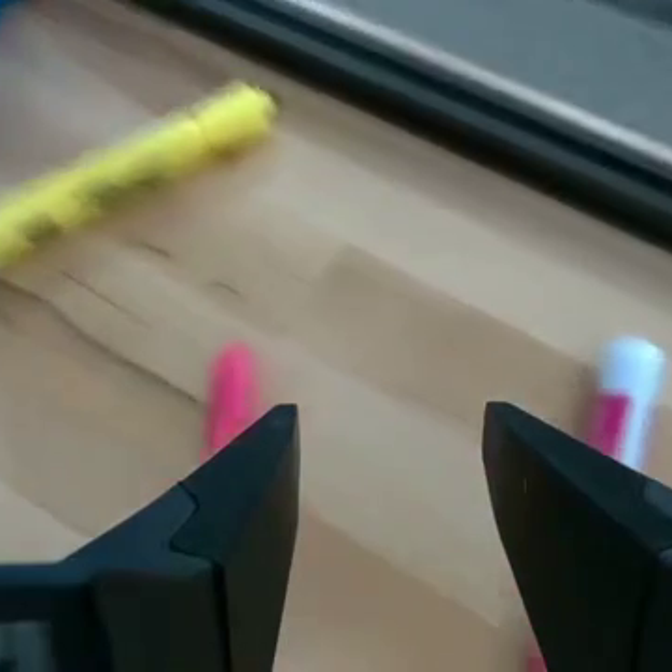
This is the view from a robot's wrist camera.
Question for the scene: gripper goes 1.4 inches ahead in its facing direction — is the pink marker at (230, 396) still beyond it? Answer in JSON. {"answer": true}
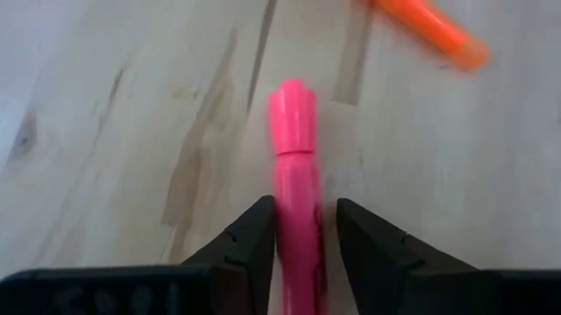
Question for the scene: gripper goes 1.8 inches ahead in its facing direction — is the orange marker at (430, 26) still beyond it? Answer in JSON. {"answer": false}
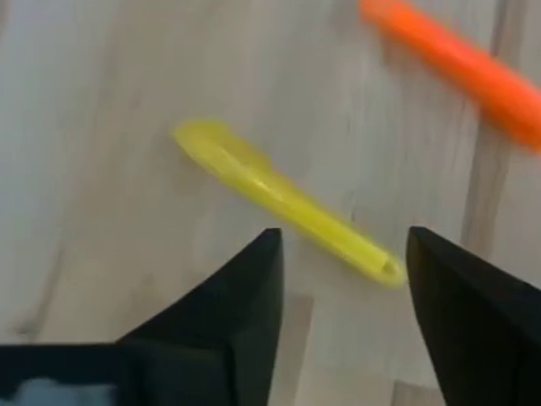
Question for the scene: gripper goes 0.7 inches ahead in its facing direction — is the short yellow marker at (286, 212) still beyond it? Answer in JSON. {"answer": true}
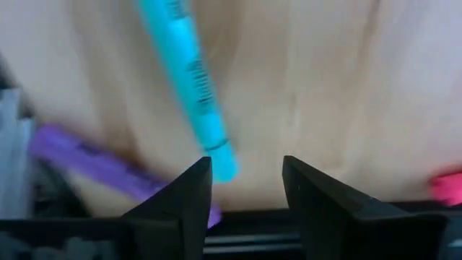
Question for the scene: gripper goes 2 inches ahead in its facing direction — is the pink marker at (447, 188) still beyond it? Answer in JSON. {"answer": false}
